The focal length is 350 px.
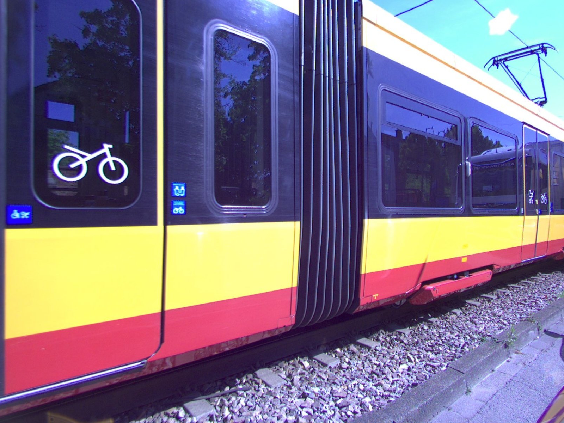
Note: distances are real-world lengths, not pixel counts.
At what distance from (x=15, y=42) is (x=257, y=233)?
176 centimetres

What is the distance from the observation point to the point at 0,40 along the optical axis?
168cm

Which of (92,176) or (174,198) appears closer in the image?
(92,176)

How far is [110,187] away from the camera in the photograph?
1.90 m

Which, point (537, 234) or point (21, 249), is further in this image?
point (537, 234)

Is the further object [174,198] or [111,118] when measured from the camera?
[174,198]

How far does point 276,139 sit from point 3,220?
1788mm

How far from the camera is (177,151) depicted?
83.3 inches

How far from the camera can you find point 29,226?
1729mm

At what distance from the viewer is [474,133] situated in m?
6.58

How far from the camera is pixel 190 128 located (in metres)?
2.42

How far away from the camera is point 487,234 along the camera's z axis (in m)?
4.95

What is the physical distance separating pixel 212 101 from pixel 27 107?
109 centimetres

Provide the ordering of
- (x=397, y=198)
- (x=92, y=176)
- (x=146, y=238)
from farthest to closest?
(x=397, y=198) → (x=146, y=238) → (x=92, y=176)

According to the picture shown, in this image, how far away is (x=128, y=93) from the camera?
79.4 inches

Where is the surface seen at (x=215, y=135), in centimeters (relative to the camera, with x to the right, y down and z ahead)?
(-47, -52, 249)

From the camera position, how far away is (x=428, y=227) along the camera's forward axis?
13.0ft

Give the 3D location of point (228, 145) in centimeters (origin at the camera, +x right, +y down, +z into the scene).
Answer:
(-39, -47, 256)

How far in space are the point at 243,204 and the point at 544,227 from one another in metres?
6.68

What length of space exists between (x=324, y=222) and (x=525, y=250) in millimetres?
5038

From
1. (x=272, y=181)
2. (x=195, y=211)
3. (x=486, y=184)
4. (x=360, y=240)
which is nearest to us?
(x=195, y=211)

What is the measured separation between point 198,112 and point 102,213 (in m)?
0.91

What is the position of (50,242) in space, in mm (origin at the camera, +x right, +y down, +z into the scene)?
(-1146, 148, 1798)
